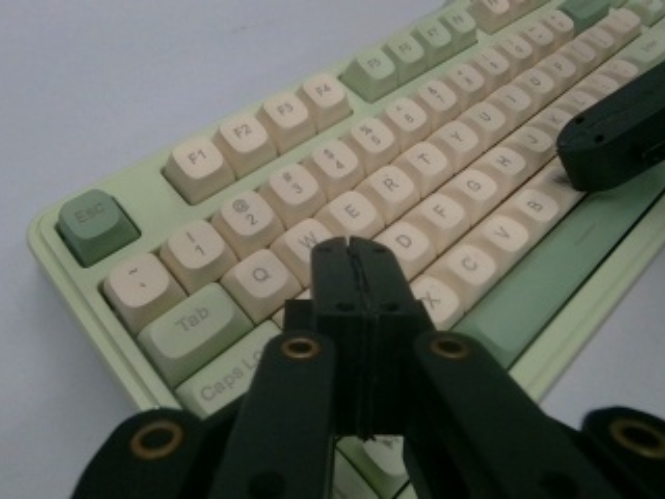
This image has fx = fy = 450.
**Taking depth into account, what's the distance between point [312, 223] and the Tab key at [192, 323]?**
~49 mm

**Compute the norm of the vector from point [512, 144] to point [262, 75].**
~131 mm

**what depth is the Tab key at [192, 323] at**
~120 mm

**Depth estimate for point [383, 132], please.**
~167 mm

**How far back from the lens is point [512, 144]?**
~179 mm

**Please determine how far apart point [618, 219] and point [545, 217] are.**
~28 mm

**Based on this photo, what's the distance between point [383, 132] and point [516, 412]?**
~127 mm

